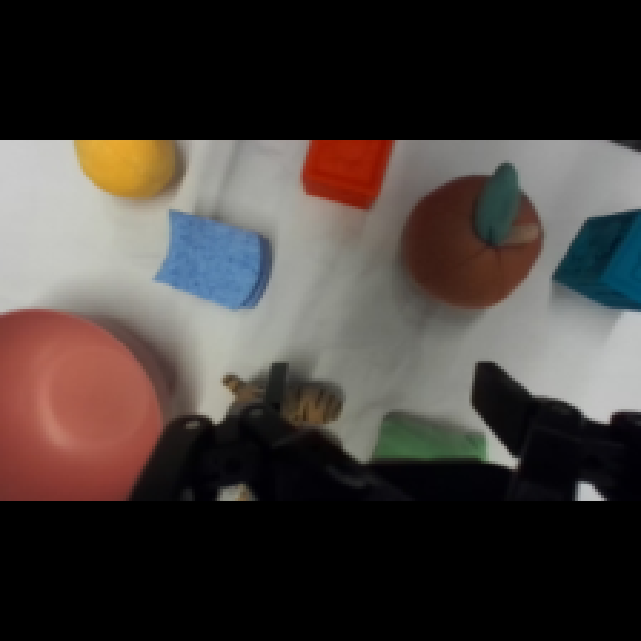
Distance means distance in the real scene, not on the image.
distance the spot at pixel (x=93, y=396) and the spot at pixel (x=104, y=470)
Roughly is fine. Tell me briefly.
Answer: About 67 millimeters apart.
Can you tell if the spot at pixel (x=93, y=396) is closer to the camera than the spot at pixel (x=187, y=444)? Reply YES or NO.
Answer: NO.
Is the spot at pixel (x=15, y=327) in front of the spot at pixel (x=104, y=470), as seen from the camera? Reply YES or NO.
Answer: YES.
Does the spot at pixel (x=493, y=301) fall at a range of less than 590 millimeters from the camera? Reply YES or NO.
Answer: YES.
